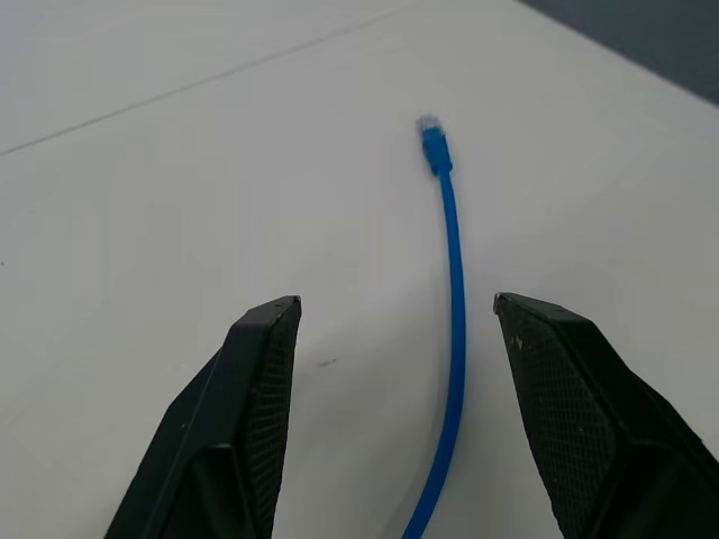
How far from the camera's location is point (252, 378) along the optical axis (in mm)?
66

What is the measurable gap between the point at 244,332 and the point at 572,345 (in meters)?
0.053

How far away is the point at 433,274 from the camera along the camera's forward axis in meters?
0.186

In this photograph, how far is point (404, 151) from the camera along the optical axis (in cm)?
23.5

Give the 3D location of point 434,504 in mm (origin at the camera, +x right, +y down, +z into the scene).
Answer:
(24, 70, 131)

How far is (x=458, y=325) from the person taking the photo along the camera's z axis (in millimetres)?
170

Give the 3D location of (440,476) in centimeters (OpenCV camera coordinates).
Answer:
(2.7, 6.4, 13.6)

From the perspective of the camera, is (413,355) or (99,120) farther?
(99,120)

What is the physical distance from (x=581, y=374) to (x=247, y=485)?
51 millimetres

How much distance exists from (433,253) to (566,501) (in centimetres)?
13.0

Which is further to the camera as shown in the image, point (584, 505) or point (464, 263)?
point (464, 263)

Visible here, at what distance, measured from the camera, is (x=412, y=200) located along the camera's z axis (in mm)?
212

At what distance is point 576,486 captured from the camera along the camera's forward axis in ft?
0.218

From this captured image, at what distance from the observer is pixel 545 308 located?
0.085 meters

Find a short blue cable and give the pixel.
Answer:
(456,292)

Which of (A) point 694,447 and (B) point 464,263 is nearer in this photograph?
(A) point 694,447

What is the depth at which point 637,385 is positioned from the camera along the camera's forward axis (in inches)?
2.50
